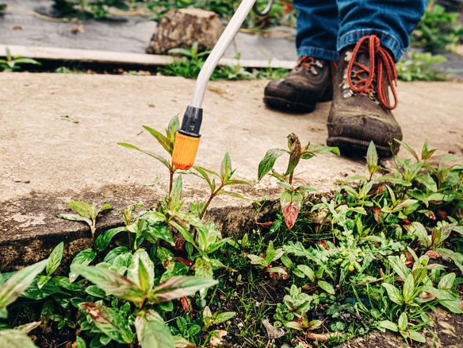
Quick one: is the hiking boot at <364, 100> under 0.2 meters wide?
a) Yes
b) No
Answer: a)
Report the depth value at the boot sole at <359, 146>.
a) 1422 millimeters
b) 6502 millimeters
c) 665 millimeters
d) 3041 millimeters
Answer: c)
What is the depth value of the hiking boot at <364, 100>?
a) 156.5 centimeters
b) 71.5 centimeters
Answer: b)
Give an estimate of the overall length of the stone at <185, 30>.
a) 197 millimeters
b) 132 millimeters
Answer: a)
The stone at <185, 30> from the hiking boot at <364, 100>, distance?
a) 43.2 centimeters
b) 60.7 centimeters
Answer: b)
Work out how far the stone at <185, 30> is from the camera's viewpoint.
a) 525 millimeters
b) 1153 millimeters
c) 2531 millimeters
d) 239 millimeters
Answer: b)
